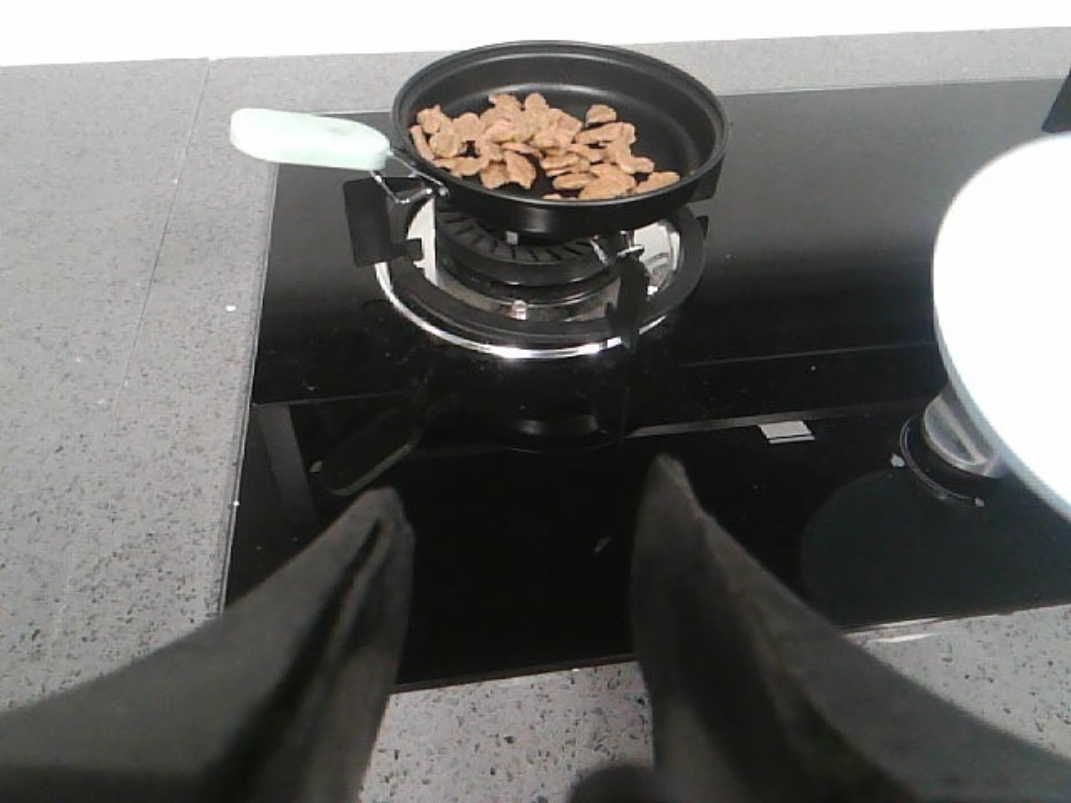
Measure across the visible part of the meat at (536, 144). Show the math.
True size ≈ 12.2 cm
Edge pixels: (416, 124), (655, 165)
Size in the image = sqrt((655 - 416)^2 + (165 - 124)^2) = 242 px
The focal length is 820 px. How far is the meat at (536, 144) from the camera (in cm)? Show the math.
Distance from the camera = focal length * true size / size in the image = 820 * 12.2 / 242 = 41.3 cm
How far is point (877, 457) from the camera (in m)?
0.368
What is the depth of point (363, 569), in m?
0.097
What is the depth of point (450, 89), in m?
0.445
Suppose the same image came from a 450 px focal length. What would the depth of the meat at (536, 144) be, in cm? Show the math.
Distance from the camera = focal length * true size / size in the image = 450 * 12.2 / 242 = 22.7 cm
